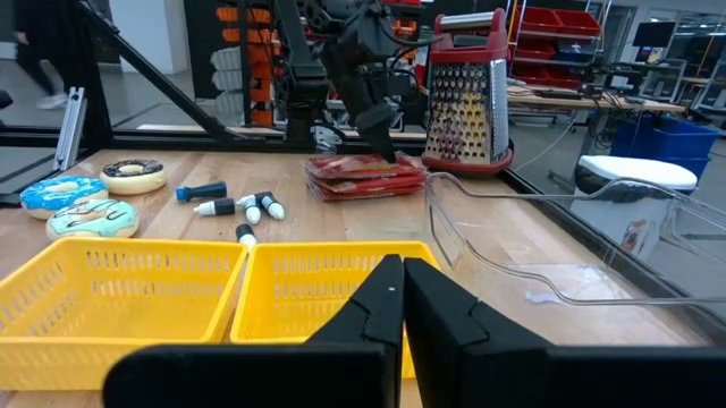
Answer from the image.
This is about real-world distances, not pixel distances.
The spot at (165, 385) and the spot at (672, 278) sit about 48 cm from each other.
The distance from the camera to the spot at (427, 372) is 8 cm.
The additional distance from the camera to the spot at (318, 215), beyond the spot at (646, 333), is 16 cm.
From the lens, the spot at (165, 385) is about 4 cm away.
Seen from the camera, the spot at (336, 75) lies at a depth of 53 cm.
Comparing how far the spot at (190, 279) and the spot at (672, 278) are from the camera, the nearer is the spot at (190, 279).
